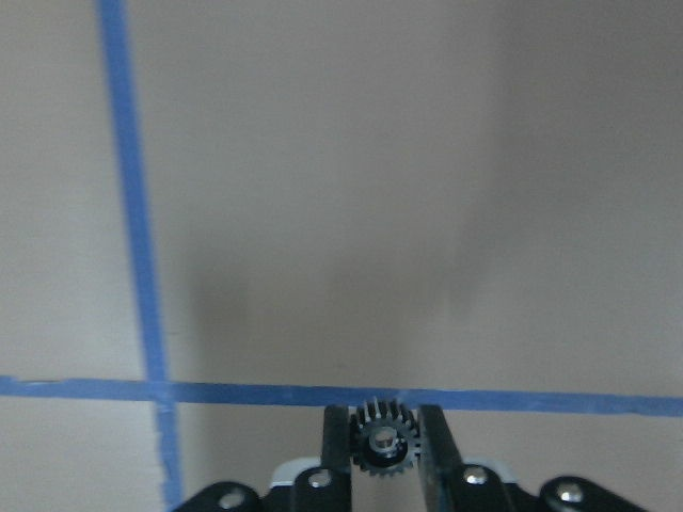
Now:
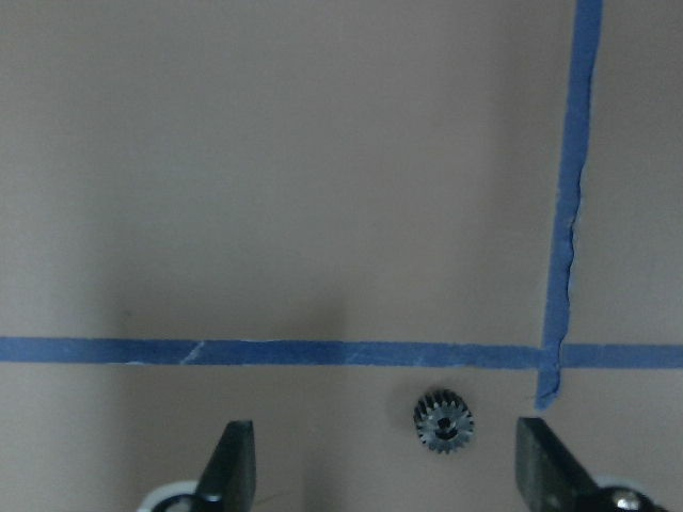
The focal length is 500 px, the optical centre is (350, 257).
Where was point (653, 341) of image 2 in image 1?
out of view
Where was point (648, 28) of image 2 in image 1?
out of view
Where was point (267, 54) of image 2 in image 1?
[518, 126]
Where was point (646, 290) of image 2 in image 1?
out of view
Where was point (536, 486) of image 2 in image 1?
on the gripper
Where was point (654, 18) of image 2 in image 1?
out of view
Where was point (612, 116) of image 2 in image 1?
out of view
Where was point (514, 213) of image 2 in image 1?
out of view
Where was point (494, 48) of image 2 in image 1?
out of view
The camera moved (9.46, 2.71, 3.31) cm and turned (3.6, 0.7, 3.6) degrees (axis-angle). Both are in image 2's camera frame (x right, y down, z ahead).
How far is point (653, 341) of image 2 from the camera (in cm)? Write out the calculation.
Same point in image 1: out of view, so can't triangulate
Depth by eye ≈ 20.7 cm
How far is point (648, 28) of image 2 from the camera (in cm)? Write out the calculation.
Same point in image 1: out of view, so can't triangulate
Depth by eye ≈ 18.3 cm
